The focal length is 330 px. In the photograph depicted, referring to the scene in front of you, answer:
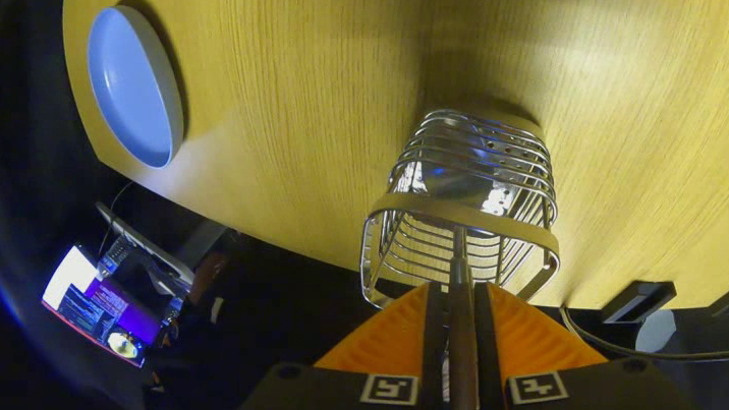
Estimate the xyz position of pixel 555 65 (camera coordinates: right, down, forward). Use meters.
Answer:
(0.093, -0.080, 0.133)

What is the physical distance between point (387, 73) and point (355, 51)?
0.03 m

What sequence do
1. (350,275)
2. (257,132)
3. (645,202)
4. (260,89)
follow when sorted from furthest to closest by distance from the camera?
(350,275) > (257,132) > (260,89) > (645,202)

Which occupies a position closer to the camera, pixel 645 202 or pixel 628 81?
pixel 628 81

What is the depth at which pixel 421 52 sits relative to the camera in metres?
0.16

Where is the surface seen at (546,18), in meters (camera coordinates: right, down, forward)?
(0.081, -0.101, 0.116)

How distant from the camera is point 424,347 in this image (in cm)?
9.6

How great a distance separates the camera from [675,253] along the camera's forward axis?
0.19 meters

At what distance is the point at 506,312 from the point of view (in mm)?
109

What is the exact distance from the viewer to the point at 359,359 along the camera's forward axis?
0.09 meters

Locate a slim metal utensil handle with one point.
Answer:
(463, 348)

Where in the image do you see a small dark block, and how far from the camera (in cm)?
(637, 300), 24.0 cm

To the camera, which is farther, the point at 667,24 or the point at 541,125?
the point at 541,125

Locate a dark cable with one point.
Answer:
(716, 356)

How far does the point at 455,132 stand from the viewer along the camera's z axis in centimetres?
14.5

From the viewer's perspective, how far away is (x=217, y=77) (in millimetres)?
246

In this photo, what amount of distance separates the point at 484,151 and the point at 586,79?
7.4 cm

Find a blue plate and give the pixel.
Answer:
[129, 82]

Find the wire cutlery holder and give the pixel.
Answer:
(461, 212)

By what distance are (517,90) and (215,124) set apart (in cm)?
26.6

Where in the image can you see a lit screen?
(94, 306)

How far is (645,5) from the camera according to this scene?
0.08 meters

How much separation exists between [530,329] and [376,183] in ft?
0.60
